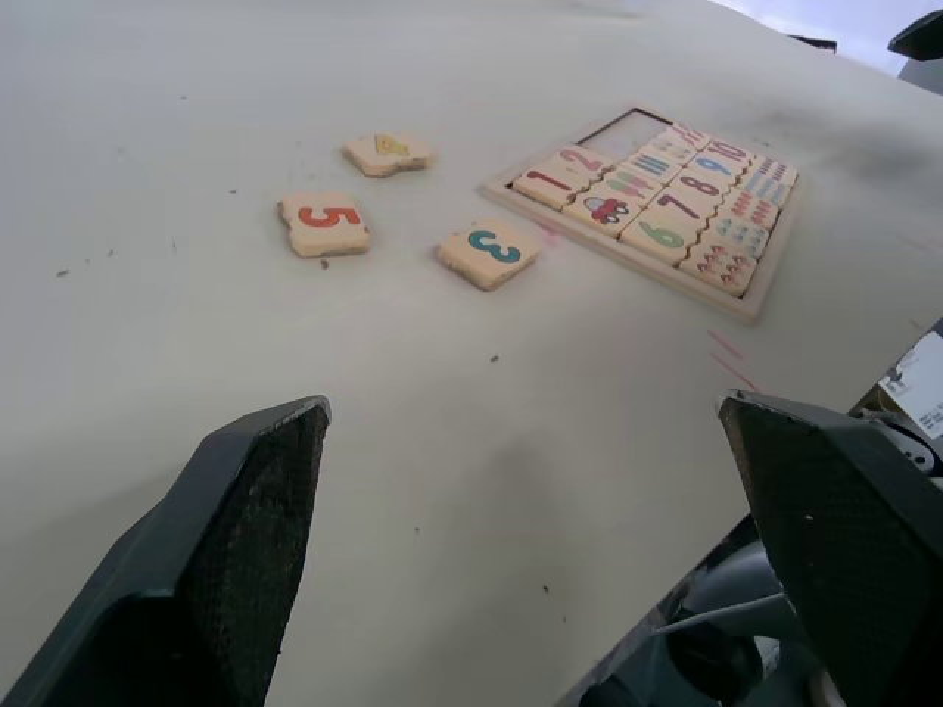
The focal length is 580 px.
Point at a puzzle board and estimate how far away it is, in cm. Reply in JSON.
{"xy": [675, 202], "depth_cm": 28.4}
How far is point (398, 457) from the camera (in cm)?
14.6
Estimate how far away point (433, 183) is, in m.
0.253
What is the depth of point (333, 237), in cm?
20.0
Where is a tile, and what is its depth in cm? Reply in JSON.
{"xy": [489, 251], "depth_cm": 21.7}
